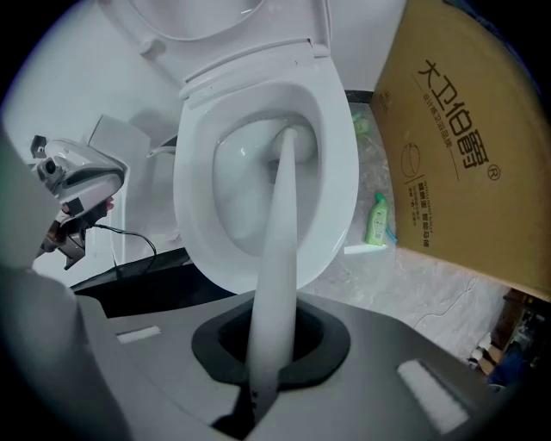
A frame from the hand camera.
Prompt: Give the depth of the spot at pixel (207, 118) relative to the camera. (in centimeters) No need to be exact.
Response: 24 cm

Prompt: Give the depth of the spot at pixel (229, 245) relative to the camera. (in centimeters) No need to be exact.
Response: 26 cm

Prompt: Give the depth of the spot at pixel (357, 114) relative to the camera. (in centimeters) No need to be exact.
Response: 51 cm

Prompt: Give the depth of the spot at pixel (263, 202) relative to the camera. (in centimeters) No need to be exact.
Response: 43 cm

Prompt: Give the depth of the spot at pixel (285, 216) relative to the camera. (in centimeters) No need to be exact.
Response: 10 cm

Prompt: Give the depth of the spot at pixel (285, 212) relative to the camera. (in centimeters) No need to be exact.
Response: 10 cm

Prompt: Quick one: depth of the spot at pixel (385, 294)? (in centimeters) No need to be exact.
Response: 49 cm

